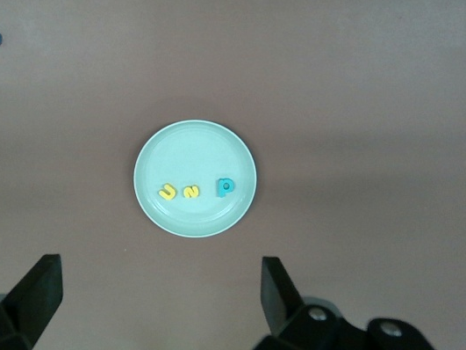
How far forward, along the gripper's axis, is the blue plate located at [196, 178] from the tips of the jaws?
About 0.40 m.
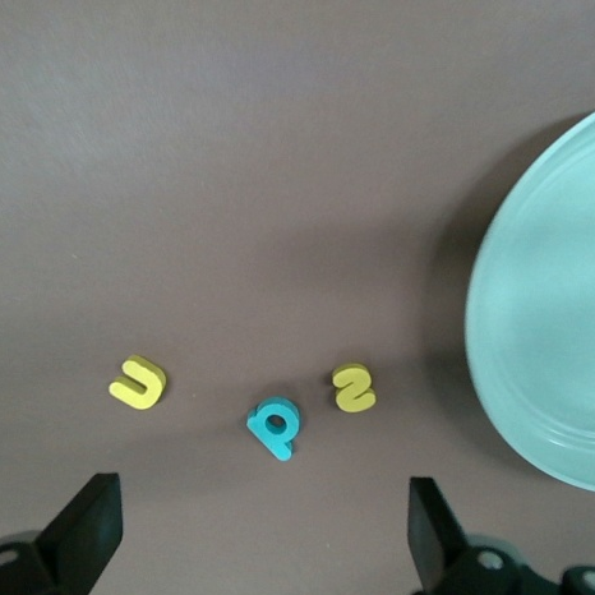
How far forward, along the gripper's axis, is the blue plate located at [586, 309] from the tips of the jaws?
About 0.09 m.
